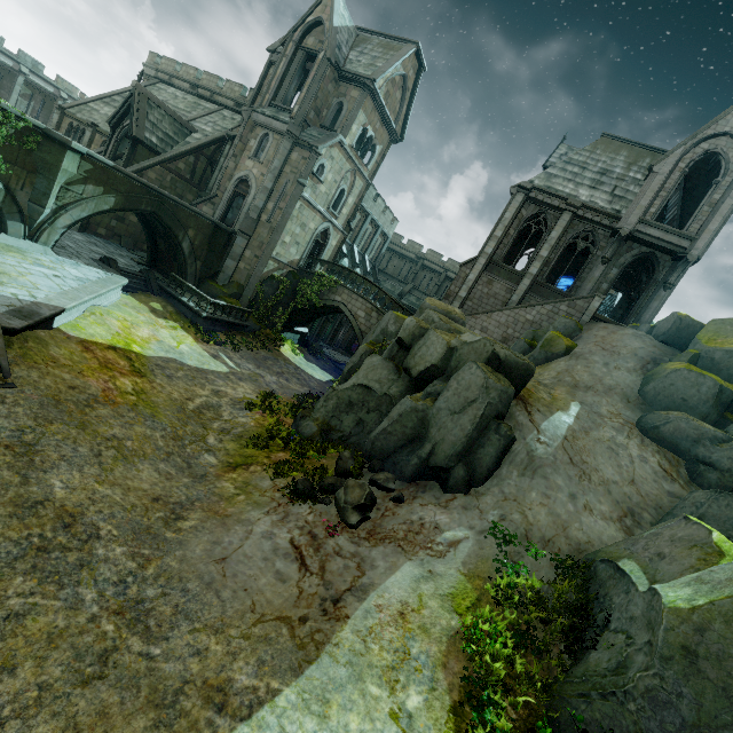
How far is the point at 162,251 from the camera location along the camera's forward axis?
959 inches

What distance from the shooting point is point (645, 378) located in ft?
52.9

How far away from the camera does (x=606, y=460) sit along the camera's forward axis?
39.3 feet

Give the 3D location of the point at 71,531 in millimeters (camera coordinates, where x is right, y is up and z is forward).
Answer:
(-5419, -3041, 6734)

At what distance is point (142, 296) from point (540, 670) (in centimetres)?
2355

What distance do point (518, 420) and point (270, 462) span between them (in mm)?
8156

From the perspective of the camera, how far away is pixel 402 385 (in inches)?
563

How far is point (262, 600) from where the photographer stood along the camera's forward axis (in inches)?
285

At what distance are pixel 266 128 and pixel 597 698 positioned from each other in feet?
102

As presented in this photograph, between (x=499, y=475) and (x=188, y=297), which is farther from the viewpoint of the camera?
(x=188, y=297)

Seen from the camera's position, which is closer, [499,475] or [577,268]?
[499,475]

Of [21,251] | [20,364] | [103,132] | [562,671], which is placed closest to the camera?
[562,671]

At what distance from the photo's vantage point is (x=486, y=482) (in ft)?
35.3

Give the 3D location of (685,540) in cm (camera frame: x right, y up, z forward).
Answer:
(658, -358, 756)

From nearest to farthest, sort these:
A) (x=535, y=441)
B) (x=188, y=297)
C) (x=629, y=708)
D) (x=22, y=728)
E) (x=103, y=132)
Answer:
(x=22, y=728), (x=629, y=708), (x=535, y=441), (x=188, y=297), (x=103, y=132)

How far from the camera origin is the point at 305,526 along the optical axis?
9312 mm

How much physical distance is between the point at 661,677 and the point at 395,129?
33.2 metres

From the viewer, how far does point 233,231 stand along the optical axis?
24.4 meters

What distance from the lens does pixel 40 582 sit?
5781mm

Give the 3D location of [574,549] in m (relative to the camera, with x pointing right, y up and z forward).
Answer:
(5.26, -4.62, 9.27)

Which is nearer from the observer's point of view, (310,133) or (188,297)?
(188,297)

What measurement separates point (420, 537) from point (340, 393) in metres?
7.42

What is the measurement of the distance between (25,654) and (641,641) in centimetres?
952
